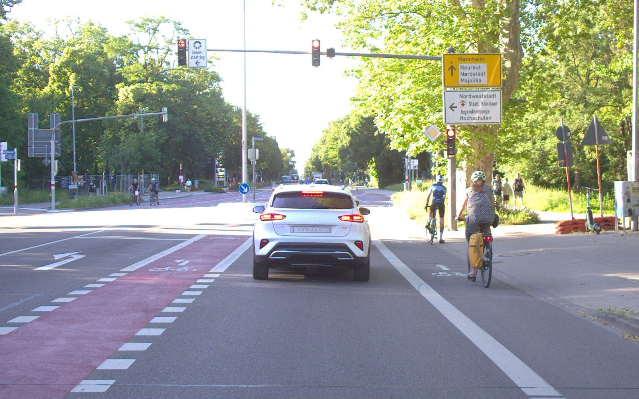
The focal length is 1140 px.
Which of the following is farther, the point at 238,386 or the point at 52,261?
the point at 52,261

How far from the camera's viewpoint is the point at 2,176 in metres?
77.9

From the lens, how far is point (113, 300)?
14420mm

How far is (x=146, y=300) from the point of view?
14389 millimetres

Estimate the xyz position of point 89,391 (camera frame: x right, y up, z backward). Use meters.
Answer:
(-1.66, -1.41, -8.27)

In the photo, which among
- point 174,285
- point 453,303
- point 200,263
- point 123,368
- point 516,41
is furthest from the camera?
point 516,41

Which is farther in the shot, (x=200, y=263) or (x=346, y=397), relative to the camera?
(x=200, y=263)

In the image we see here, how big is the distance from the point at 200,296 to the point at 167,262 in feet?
19.5

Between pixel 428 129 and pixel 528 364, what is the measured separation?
30706 mm

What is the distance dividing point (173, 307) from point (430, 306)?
3193mm

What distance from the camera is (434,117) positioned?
3664 centimetres

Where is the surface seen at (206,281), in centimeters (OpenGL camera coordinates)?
(-167, -129, -1717)

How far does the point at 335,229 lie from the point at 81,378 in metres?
8.53

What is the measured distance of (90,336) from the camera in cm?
1100

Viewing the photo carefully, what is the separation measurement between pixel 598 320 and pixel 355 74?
87.4ft

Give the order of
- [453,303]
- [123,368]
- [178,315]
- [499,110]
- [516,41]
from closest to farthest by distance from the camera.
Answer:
[123,368], [178,315], [453,303], [499,110], [516,41]

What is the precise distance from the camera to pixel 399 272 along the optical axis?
19718mm

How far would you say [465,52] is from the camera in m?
37.8

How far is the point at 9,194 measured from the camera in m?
73.2

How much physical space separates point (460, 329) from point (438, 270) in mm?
8487

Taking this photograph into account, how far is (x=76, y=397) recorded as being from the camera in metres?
8.04

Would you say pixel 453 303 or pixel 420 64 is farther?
pixel 420 64

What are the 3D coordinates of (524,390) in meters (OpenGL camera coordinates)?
(1.54, -1.44, -8.49)
